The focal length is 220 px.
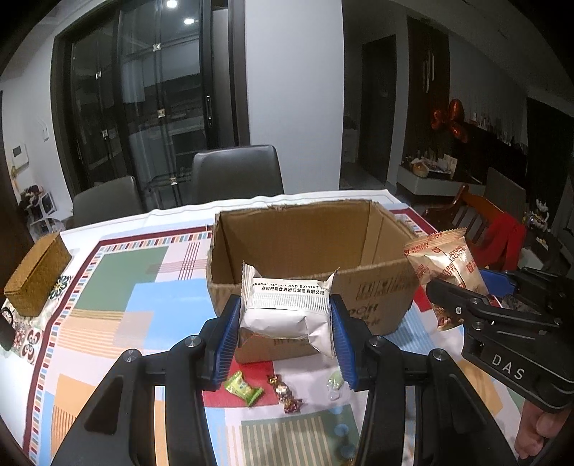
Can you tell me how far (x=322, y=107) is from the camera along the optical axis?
1156mm

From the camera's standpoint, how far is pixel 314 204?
307 millimetres

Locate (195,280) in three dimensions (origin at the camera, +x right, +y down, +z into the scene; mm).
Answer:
(-169, 70, 392)

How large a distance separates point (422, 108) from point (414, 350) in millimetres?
2644

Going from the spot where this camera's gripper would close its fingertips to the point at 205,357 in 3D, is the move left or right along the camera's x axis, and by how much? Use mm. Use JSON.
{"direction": "left", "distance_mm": 28}

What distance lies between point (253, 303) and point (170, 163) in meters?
1.59

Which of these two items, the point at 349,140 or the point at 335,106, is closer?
the point at 335,106

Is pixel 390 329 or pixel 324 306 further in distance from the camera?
pixel 390 329

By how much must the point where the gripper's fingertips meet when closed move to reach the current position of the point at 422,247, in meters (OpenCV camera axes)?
(0.102, -0.032, 0.010)

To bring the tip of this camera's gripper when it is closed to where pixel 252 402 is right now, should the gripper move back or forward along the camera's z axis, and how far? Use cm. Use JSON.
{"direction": "forward", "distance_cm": 8.1}

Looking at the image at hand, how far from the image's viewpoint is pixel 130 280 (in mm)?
387

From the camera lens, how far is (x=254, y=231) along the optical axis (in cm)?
31.2

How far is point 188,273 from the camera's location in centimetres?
40.6

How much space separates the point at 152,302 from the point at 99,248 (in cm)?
35.1

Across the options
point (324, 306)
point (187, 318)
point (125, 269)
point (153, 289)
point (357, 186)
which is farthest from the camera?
point (357, 186)

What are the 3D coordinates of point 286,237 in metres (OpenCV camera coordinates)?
(0.003, -0.009, 0.325)

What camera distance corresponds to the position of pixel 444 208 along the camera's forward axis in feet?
2.29

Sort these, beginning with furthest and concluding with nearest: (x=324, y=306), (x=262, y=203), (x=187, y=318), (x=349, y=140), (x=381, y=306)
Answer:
(x=349, y=140) > (x=262, y=203) > (x=187, y=318) > (x=381, y=306) > (x=324, y=306)

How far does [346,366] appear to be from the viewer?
7.0cm

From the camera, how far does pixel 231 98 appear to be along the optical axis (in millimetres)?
1119

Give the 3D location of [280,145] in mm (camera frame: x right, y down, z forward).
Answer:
(-26, -612, 1278)

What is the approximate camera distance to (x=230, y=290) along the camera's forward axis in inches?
6.87

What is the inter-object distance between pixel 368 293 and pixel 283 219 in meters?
0.16

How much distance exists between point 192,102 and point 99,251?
3.694ft

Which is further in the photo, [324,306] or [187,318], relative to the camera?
[187,318]

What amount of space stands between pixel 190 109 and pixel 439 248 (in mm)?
1512

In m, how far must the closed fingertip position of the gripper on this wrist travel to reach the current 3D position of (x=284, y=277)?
0.24
